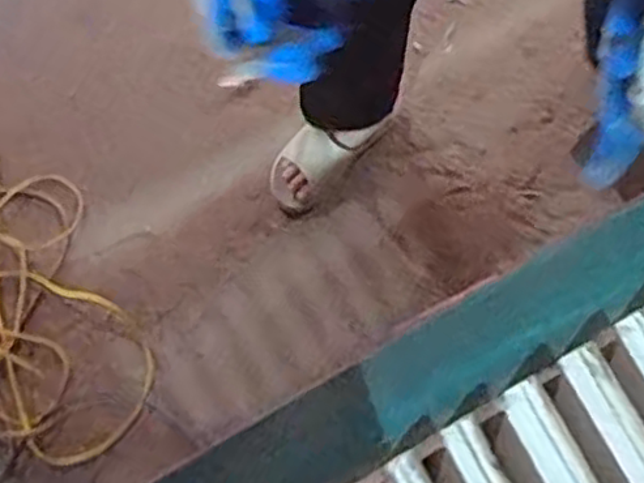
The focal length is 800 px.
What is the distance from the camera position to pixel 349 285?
3.884 ft

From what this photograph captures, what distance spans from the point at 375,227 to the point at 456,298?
0.161 metres

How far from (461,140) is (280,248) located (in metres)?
0.330

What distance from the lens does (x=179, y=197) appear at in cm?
123.1

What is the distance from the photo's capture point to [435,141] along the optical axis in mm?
1242

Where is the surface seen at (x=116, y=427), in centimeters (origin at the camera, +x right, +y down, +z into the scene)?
(-27.6, 24.8, 116.0)

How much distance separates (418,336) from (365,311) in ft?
2.276

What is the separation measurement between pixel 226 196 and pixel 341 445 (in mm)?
800

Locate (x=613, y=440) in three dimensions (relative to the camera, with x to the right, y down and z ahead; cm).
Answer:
(16.7, 11.2, 46.4)

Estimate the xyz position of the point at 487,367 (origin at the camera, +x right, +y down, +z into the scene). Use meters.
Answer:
(0.097, 0.072, 0.473)

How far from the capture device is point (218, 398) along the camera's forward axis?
1.148 metres

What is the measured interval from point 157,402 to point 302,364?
208mm

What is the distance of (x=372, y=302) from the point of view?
3.853 feet

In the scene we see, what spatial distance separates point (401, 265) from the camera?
1.192 metres

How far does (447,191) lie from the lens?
1.223 metres

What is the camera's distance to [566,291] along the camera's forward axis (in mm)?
477

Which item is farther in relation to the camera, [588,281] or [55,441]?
[55,441]

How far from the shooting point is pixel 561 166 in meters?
1.200

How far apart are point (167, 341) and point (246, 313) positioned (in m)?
0.117

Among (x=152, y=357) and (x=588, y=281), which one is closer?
(x=588, y=281)

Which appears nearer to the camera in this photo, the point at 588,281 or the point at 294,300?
the point at 588,281
